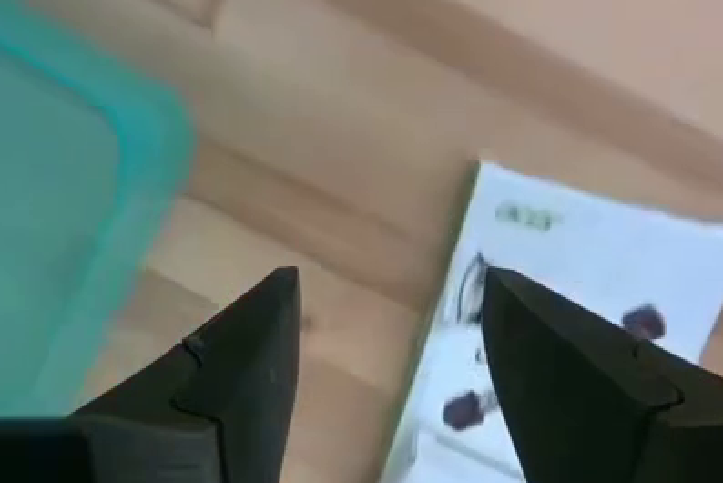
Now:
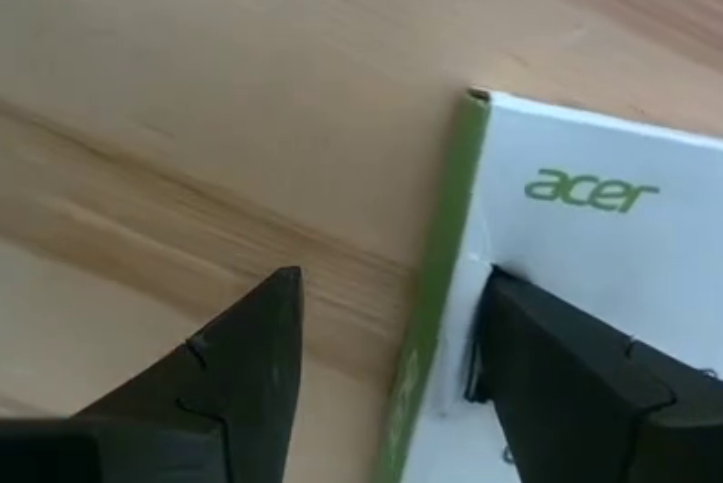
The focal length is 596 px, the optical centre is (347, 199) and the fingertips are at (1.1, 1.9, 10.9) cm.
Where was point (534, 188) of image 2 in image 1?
[499, 213]
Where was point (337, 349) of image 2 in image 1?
[392, 287]
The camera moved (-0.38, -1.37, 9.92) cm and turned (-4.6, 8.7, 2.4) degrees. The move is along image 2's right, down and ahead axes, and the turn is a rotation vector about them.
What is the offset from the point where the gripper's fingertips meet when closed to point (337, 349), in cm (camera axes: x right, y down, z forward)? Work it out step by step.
In image 1: (392, 287)
Lens distortion: small
Without the rotation = (392, 287) rotated by (4.6, -8.7, -2.4) degrees = (304, 238)
Shift in y = 238 - 349 = -111 px
Pixels from centre = 238 - 199 = 39 px
Depth = (focal length * move down - pixels from centre * move ahead) / shift = (596 * (-1.37) - 39 * 9.92) / (-111) = (-816.52 - 386.88) / (-111) = -1203.4 / (-111) = 10.8 cm
Right of the camera = (x - centre x) * depth / focal length = (337 - 347) * 10.8 / 596 = -0.2 cm
Down from the camera = (y - centre y) * depth / focal length = (349 - 199) * 10.8 / 596 = 2.7 cm
From the fingertips = (right, down, depth) - fingertips = (-0.2, 2.7, 10.8) - (1.1, 1.9, 10.9) = (-1.3, 0.8, -0.1) cm
Is that point where the fingertips would close? yes
